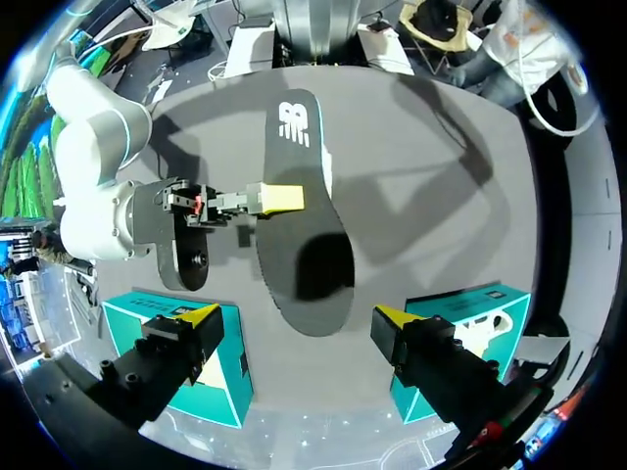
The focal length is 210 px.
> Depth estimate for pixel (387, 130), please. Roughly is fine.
0.42 m
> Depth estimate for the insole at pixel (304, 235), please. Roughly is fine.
0.19 m
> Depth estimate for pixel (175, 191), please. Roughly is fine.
0.14 m
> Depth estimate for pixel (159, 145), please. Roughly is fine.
0.45 m
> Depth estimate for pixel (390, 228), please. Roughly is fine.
0.43 m
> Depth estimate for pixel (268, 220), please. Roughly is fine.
0.19 m
